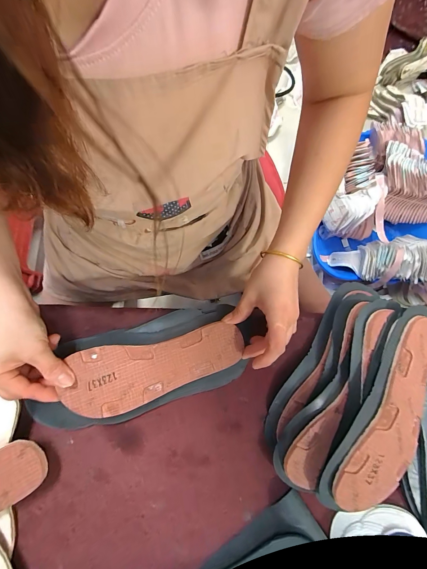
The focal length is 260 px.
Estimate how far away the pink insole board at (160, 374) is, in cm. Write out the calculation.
Edges: (57, 390), (243, 351)
Actual span ≈ 23.9 cm
Span in the image = √((243 − 57)² + (390 − 351)²) = 190 px
Distance = focal length × actual span ÷ span in the image = 260 × 23.9 ÷ 190 = 32.7 cm
